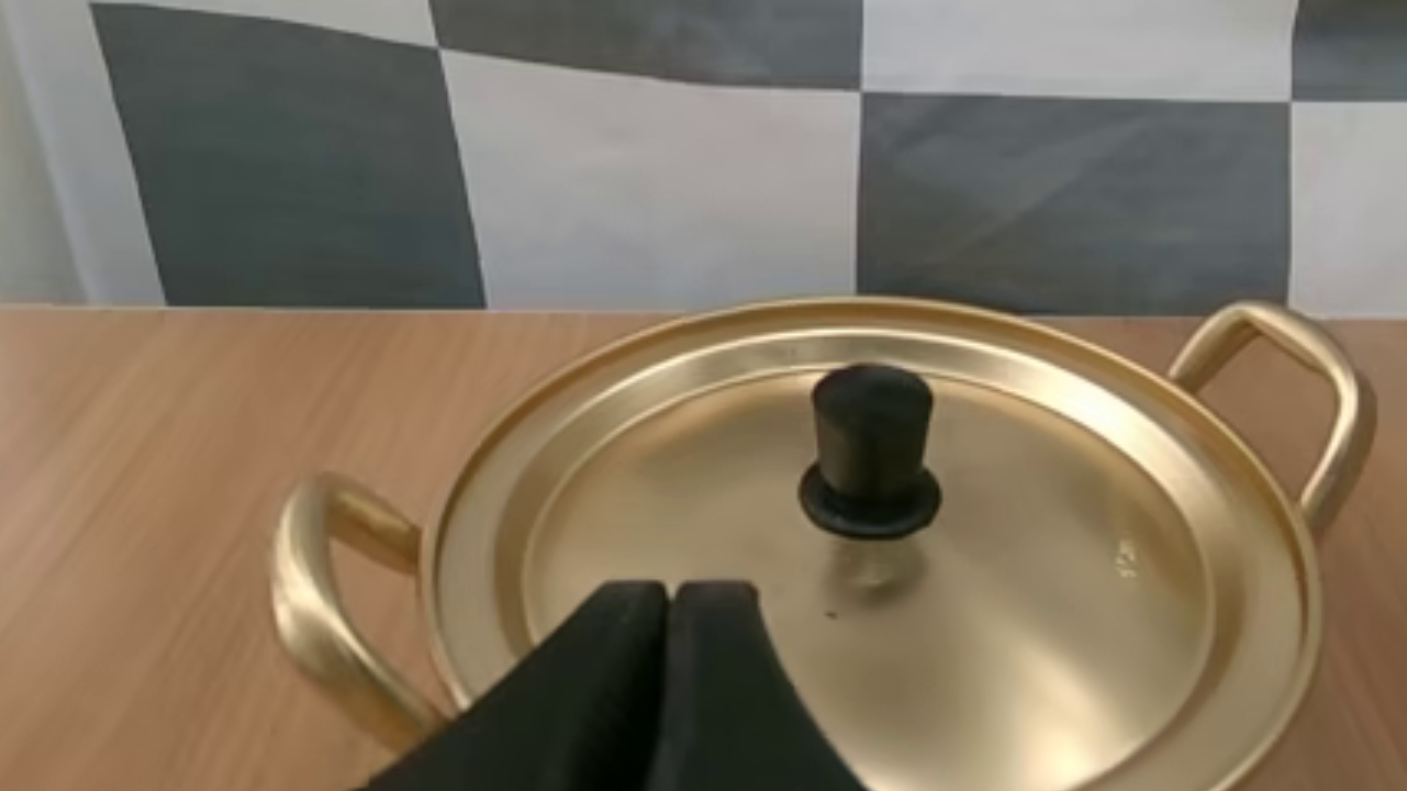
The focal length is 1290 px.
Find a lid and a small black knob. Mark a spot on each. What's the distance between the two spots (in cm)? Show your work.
Lid: pixel (1036, 578), depth ≈ 24.3 cm
Small black knob: pixel (868, 486), depth ≈ 24.6 cm
Offset in the image plane ≈ 3.6 cm
Depth offset = 24.6 − 24.3 = 0.3 cm
Total distance = √(offset in the image plane² + depth offset²) = √(3.6² + 0.3²) = 3.6 cm
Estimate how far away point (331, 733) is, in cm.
29.3
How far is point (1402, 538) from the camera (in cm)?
35.9
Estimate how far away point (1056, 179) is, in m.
0.459
